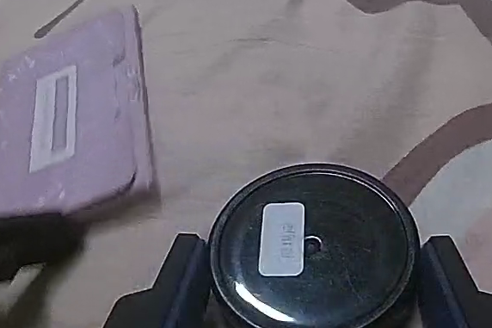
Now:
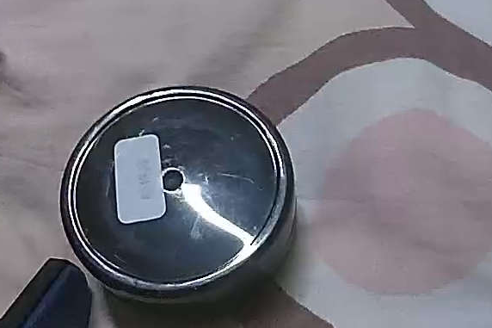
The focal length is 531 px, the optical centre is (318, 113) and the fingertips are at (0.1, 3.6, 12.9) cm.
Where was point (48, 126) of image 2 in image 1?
[201, 193]
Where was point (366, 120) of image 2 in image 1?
out of view
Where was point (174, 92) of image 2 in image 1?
[313, 168]
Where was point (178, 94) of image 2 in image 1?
[317, 170]
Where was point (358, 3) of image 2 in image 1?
[488, 72]
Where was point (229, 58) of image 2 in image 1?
[367, 132]
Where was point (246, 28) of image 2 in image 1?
[384, 103]
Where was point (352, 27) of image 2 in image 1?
[482, 99]
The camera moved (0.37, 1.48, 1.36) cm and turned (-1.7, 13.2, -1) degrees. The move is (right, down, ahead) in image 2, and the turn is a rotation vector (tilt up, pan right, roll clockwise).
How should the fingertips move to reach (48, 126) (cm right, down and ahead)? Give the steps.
Match in image 1: (201, 193)
Lens distortion: noticeable, but triangulation still works here
Without the rotation = (201, 193) rotated by (1.7, -13.2, 1) degrees = (63, 180)
Disparity in y = 180 - 126 = 54 px
Pixels from centre = 180 - 113 = 67 px
Depth = (focal length × move down - pixels from centre × move ahead) / disparity = (531 × 1.48 - 67 × 1.36) / 54 = (785.88 - 91.12) / 54 = 694.76 / 54 = 12.9 cm
Right of the camera ≈ -7.2 cm
Down from the camera ≈ 0.4 cm
Offset = (right, down, depth) - fingertips = (-7.2, 0.4, 12.9) - (0.1, 3.6, 12.9) = (-7.3, -3.2, 0.0) cm
Between the fingers? no
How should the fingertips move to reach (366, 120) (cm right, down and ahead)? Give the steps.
Match in image 1: out of view, so can't triangulate
Estimated depth ≈ 12.3 cm
Right of the camera = (x - centre x) × depth / focal length = (366 - 318) × 12.3 / 531 = 1.1 cm
Down from the camera = (y - centre y) × depth / focal length = (120 - 113) × 12.3 / 531 = 0.2 cm
Offset = (right, down, depth) - fingertips = (1.1, 0.2, 12.3) - (0.1, 3.6, 12.9) = (1.0, -3.4, -0.6) cm
Between the fingers? no
